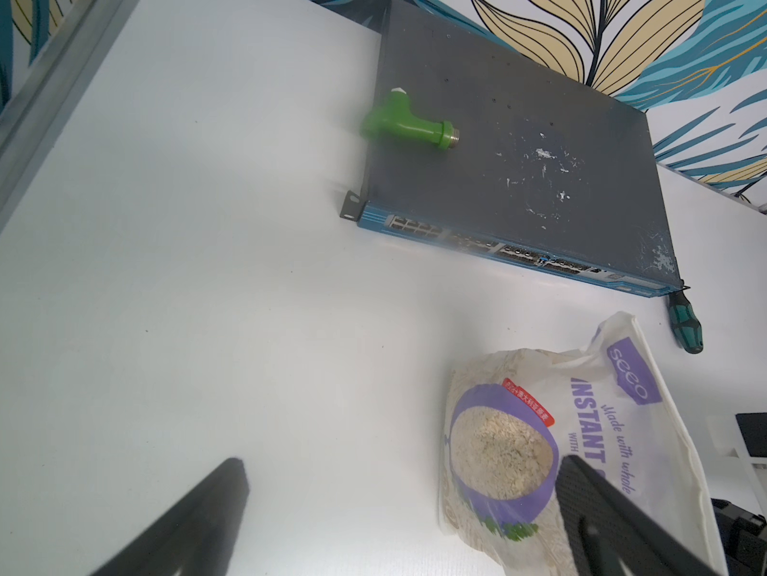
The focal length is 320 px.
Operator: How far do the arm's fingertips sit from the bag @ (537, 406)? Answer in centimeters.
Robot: 14.2
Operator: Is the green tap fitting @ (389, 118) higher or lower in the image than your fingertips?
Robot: higher
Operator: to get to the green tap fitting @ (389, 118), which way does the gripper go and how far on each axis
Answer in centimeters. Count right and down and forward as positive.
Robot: [-1.0, -8.3, 29.9]
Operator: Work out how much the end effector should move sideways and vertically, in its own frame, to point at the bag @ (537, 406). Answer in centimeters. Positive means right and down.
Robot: [8.7, 6.9]
